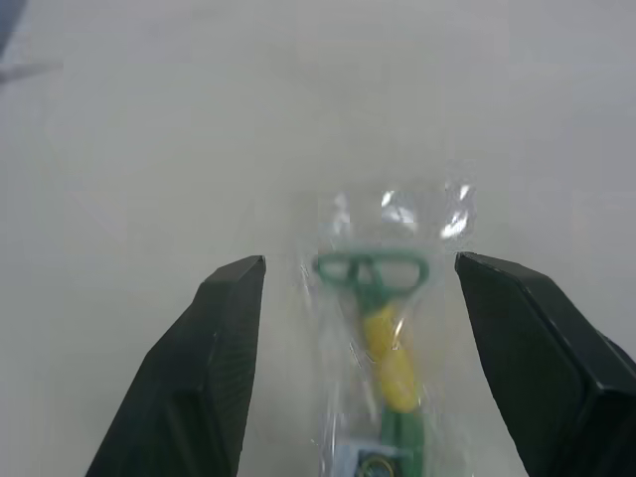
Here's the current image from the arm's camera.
Determine whether the surface at x=137, y=384 is located at a distance greater than 4 centimeters from the camera.

yes

What distance separates the surface at x=395, y=442 from the camera?

13.4 centimeters

Measure the surface at x=137, y=384 to the surface at x=243, y=276, straight line.

2.8 centimeters

Quick check: how far is the surface at x=512, y=314 from the surface at x=222, y=331?

5.3 centimeters

how far is the surface at x=489, y=361 from the surface at x=395, y=442 in real life

6.7 centimeters

How far does the camera sit from the surface at x=489, y=361?

8.4 centimeters

Looking at this photo, what's the depth of the surface at x=222, y=331?

6.6 centimeters

